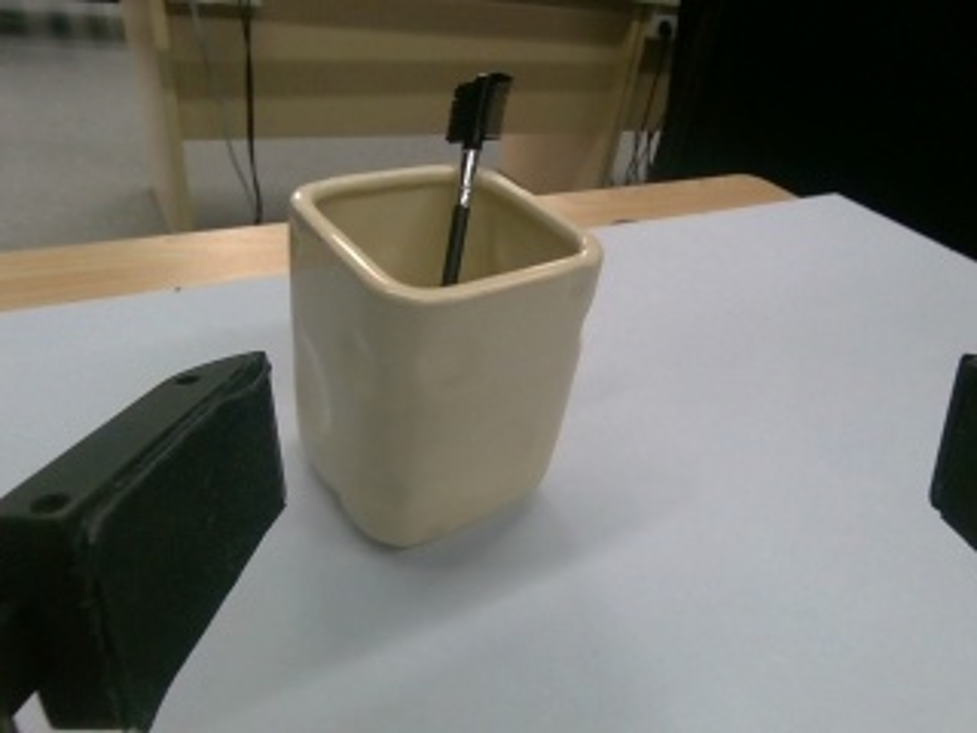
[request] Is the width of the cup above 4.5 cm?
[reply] yes
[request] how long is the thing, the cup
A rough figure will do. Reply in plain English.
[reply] End to end, the cup spans about 13 cm.
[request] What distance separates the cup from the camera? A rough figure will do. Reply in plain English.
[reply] In this image, the depth of the cup is roughly 18 cm.
